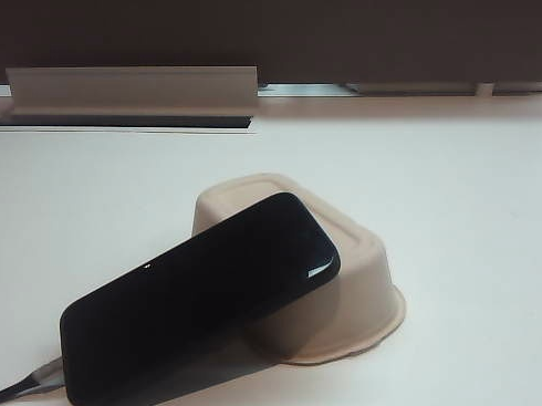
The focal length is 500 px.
Prompt: Find the depth of the phone. I need it in centimetres. Tell me briefly.
Response: Approximately 27.6 cm.

Prompt: So how long's the phone? I need it in centimetres. Tell me briefly.
Response: Roughly 16.2 cm at its longest.

